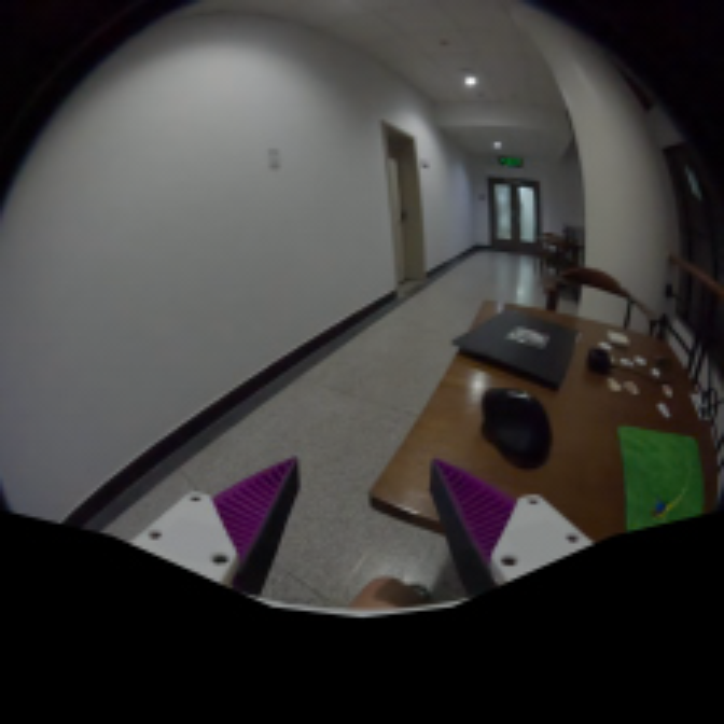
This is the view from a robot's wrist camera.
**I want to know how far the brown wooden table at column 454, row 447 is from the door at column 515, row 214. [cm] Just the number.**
683.5

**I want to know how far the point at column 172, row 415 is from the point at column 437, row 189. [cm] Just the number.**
432.3

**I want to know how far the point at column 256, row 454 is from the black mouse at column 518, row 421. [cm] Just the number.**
131.5

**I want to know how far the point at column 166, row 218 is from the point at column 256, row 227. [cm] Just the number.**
60.0

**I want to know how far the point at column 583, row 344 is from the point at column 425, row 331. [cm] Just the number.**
190.5

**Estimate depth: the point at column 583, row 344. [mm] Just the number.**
511

